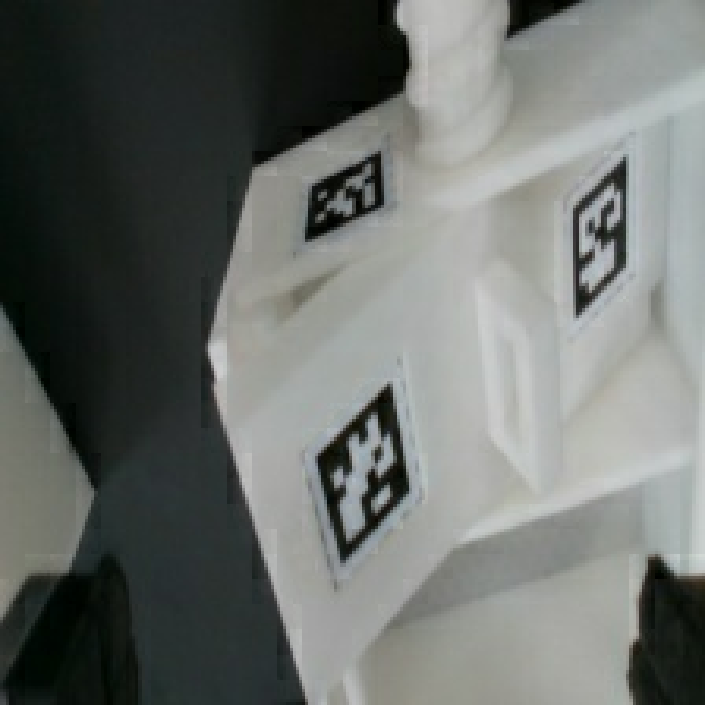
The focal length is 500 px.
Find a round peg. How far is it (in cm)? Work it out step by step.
Position in the image: (457, 70)
Edges: (406, 85), (507, 81)
Size in pixels = √((507 − 406)² + (85 − 81)²) = 101 px
True size ≈ 2.3 cm
Depth = focal length × true size ÷ size in pixels = 500 × 2.3 ÷ 101 = 11.4 cm
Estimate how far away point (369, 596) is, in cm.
12.5
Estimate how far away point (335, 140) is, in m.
0.147
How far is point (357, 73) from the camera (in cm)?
14.8
